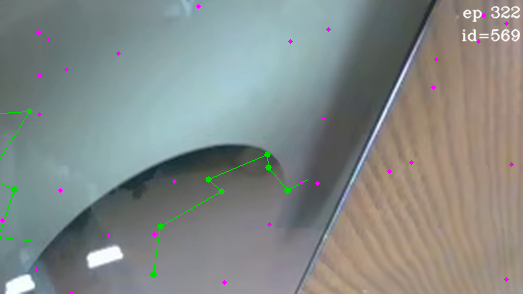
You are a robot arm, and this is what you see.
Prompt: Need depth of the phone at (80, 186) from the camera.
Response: 6.7 centimetres

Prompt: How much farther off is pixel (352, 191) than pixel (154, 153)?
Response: 7.1 centimetres

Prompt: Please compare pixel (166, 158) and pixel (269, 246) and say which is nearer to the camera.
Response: Pixel (166, 158)

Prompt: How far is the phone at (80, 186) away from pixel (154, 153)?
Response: 0.9 centimetres

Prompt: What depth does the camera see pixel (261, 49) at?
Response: 7.2 centimetres

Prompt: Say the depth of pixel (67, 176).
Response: 6.4 centimetres

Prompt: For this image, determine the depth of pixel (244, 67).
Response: 7.2 centimetres

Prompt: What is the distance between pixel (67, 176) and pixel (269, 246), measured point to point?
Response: 5.3 centimetres

